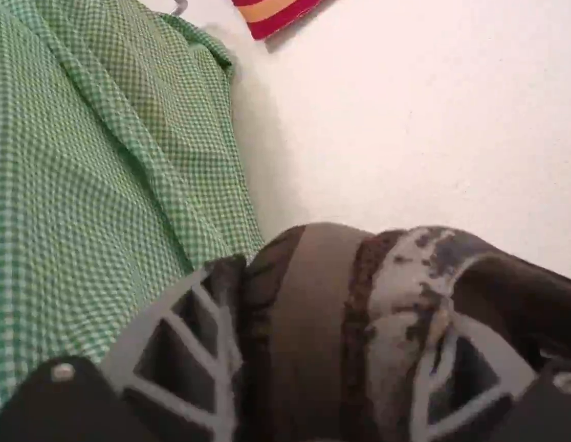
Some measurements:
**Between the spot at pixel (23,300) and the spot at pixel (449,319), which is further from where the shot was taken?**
spot at pixel (23,300)

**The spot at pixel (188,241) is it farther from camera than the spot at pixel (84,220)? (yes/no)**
yes

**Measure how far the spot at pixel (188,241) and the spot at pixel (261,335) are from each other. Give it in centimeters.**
29.8

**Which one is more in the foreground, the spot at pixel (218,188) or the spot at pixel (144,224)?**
spot at pixel (144,224)

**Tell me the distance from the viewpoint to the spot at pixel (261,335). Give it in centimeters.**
10.7

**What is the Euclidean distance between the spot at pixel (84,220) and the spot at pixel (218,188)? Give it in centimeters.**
21.7

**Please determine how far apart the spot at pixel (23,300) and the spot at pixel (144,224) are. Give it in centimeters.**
15.7

